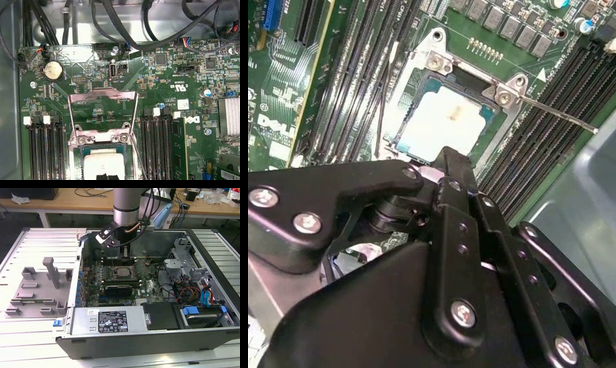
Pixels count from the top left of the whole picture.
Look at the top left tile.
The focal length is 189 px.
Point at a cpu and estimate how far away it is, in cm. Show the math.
Position in the image: (102, 163)
Edges: (83, 171), (124, 168)
Size in pixels = √((124 − 83)² + (171 − 168)²) = 41 px
Physical size ≈ 4.5 cm
Distance = focal length × physical size ÷ size in pixels = 189 × 4.5 ÷ 41 = 20.7 cm
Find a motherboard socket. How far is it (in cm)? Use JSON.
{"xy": [76, 173], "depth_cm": 21.0}
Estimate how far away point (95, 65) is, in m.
0.216
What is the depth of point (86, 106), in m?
0.214
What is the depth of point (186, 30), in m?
0.206
